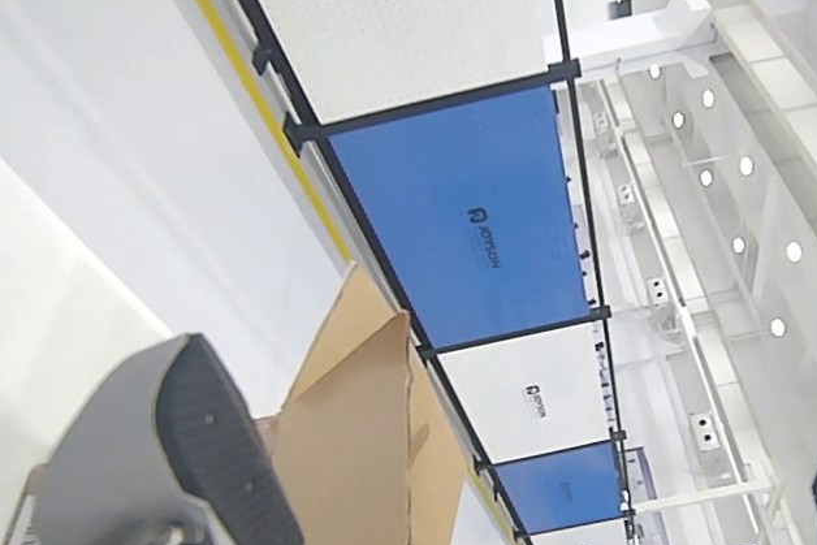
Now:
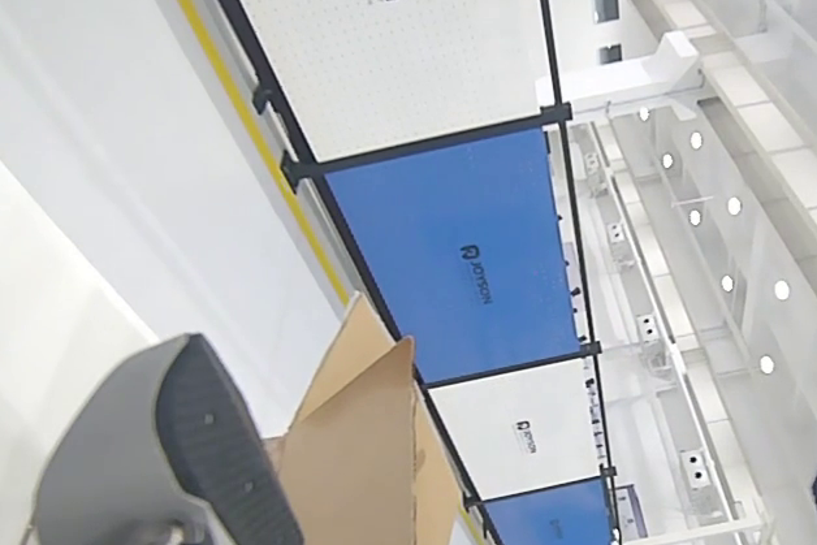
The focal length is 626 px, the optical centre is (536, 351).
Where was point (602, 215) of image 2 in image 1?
[612, 176]
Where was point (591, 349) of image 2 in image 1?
[600, 312]
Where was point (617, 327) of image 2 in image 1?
[626, 290]
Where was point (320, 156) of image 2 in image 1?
[323, 118]
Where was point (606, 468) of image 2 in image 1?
[616, 432]
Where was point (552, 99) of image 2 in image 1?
[560, 56]
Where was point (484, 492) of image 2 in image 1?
[494, 455]
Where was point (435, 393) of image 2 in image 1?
[443, 358]
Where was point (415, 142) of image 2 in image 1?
[419, 102]
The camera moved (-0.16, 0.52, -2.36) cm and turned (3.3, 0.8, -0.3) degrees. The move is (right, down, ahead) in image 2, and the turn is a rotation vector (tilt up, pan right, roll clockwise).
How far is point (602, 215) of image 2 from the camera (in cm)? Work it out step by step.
Same point in image 1: (612, 176)
Lens distortion: small
Corrected for the turn = (612, 176) rotated by (-3.3, -0.8, 0.3) degrees = (603, 215)
Shift in x = 603 - 602 = 1 px, too small to triangulate
Depth: about 782.5 cm
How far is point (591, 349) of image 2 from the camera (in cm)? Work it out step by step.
Same point in image 1: (600, 312)
Lens distortion: small
Corrected for the turn = (600, 312) rotated by (-3.3, -0.8, 0.3) degrees = (591, 348)
Shift in y = 348 - 349 = -1 px, too small to triangulate
Depth: about 334.9 cm
